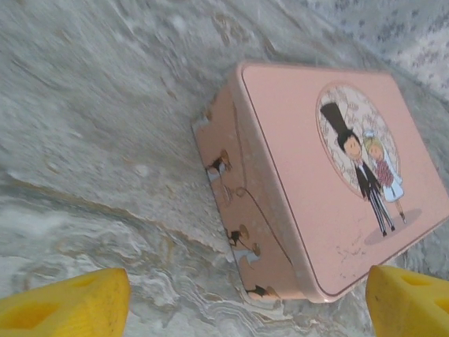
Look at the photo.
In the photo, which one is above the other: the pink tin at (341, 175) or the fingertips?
The pink tin at (341, 175)
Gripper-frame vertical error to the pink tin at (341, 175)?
1.6 in down
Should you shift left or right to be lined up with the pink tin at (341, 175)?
Right
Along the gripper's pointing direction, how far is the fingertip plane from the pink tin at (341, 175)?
Approximately 6.0 in
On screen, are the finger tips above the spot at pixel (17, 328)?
Yes
